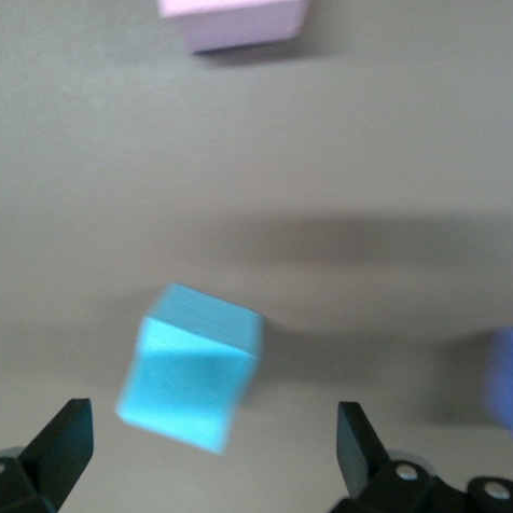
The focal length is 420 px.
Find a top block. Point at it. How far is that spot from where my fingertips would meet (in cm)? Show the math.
Where the fingertips would meet: pixel (218, 411), depth ≈ 16.4 cm
Top block: pixel (211, 23), depth ≈ 19.5 cm
Forward = object depth - fingertip depth = 19.5 - 16.4 = 3.1 cm
Right of the fingertips ≈ -0.5 cm
Down from the fingertips ≈ -17.1 cm
Distance = √(forward² + right² + down²) = √(3.1² + (-0.5)² + (-17.1)²) = 17.4 cm
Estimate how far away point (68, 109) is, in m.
0.249
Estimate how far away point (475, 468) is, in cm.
29.6
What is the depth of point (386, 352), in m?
0.278
